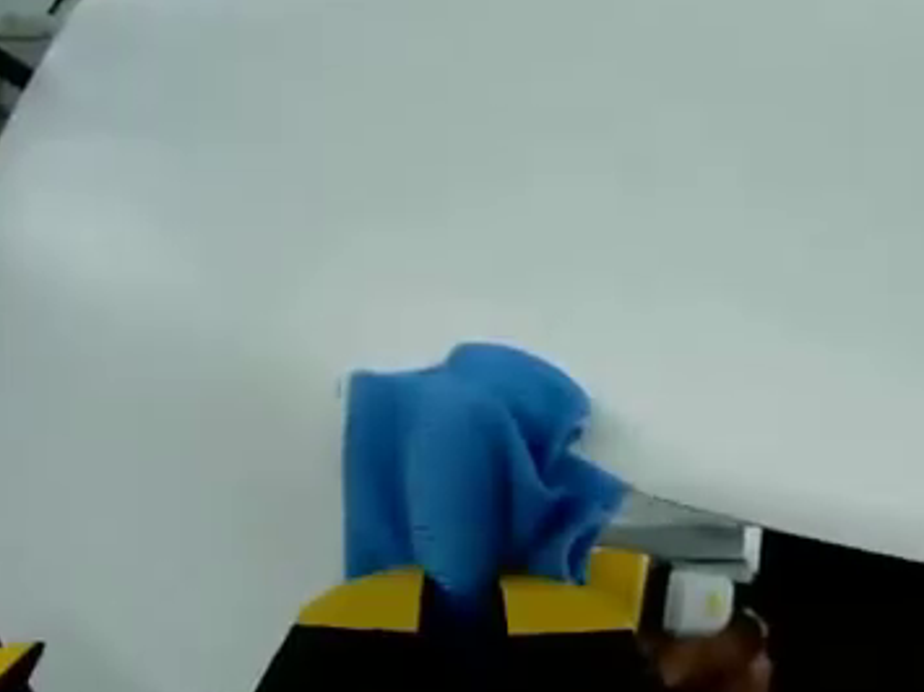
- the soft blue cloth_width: 5.7 cm
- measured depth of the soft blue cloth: 10.2 cm
